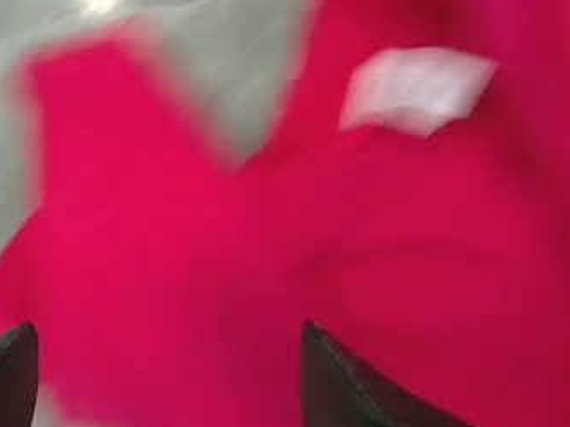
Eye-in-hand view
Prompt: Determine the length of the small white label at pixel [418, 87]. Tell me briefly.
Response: Looks like 0.046 m.

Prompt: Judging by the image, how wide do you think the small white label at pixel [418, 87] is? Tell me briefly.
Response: Roughly 0.030 m.

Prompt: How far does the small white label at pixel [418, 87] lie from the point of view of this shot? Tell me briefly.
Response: Estimated at 0.239 m.

